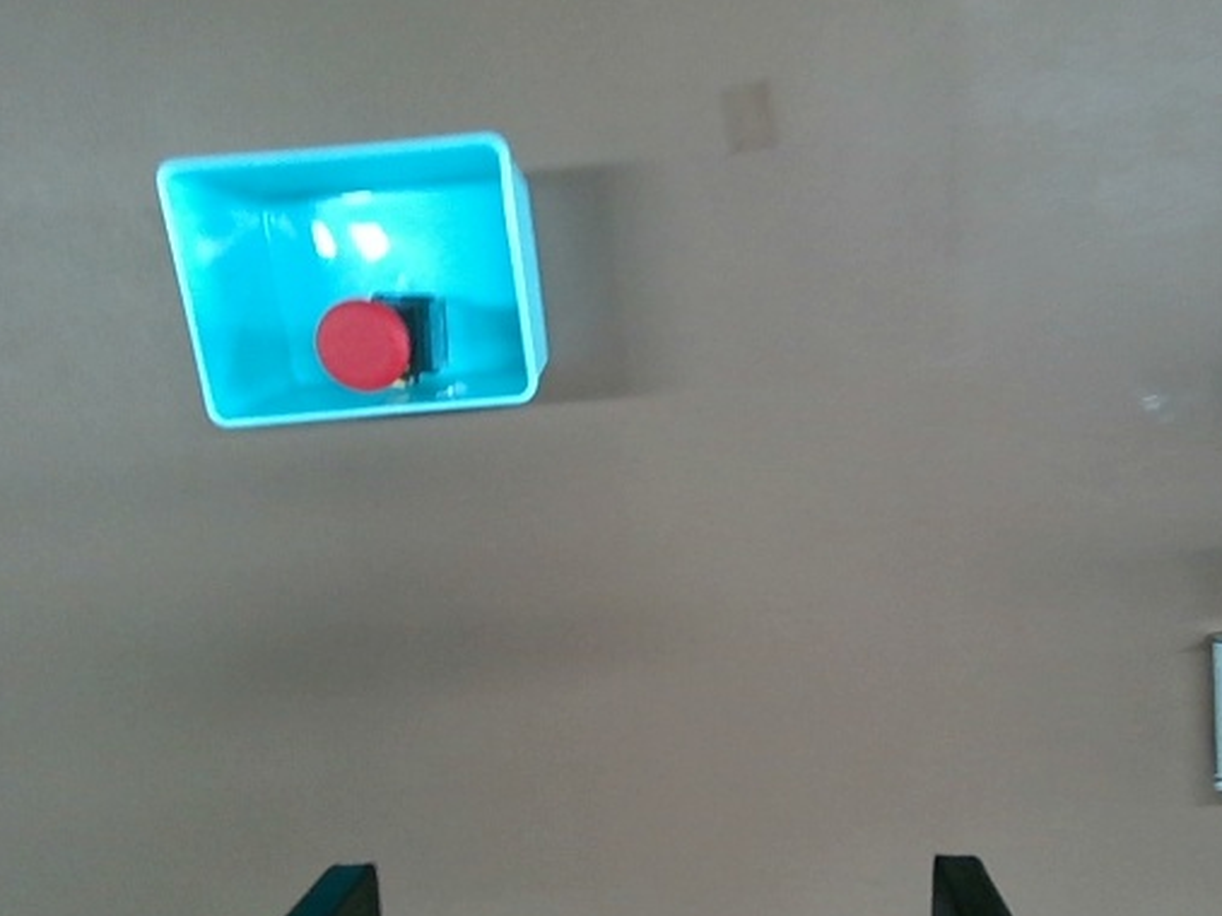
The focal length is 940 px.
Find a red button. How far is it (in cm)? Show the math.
Pixel: (362, 336)
Edges: (316, 345), (410, 345)
Apparent size = 410 - 316 = 94 px
Physical size: about 3.9 cm
Depth = focal length * physical size / apparent size = 940 * 3.9 / 94 = 39.0 cm
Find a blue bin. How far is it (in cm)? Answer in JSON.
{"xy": [288, 235], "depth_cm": 45.1}
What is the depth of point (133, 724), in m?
0.516
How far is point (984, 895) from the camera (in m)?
0.134
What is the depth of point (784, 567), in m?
0.494
